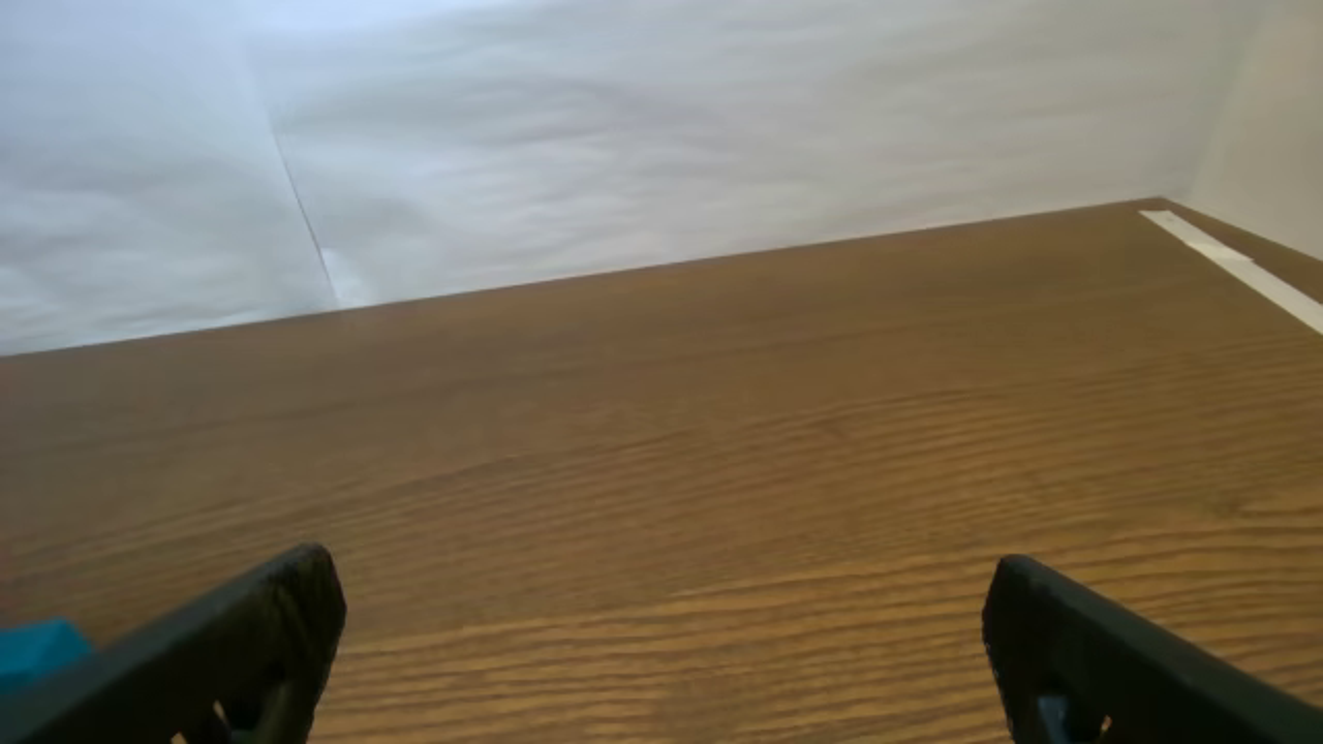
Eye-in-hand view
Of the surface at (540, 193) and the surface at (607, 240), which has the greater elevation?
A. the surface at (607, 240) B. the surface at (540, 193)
B.
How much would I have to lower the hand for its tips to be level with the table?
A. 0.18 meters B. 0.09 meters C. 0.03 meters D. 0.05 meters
A.
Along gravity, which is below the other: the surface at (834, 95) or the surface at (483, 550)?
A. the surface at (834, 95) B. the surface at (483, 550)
B.
